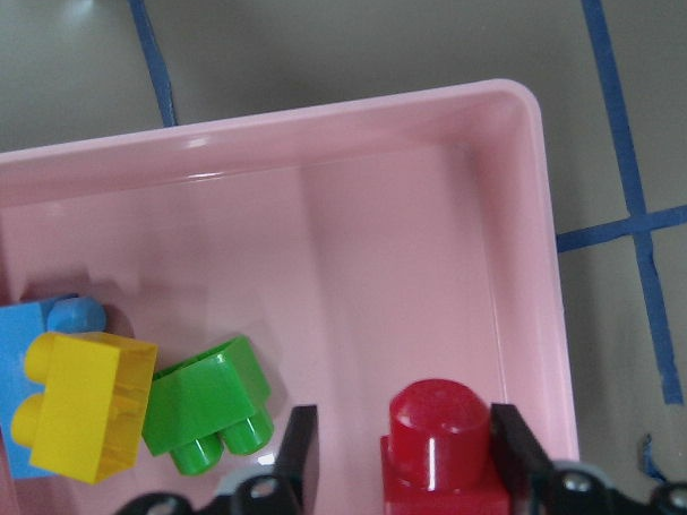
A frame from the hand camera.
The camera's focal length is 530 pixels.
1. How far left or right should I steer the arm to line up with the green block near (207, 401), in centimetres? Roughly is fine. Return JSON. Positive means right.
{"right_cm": -9}
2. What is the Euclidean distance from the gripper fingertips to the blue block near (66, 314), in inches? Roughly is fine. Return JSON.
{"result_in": 8}
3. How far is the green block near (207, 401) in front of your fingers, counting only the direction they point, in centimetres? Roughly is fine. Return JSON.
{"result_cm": 11}
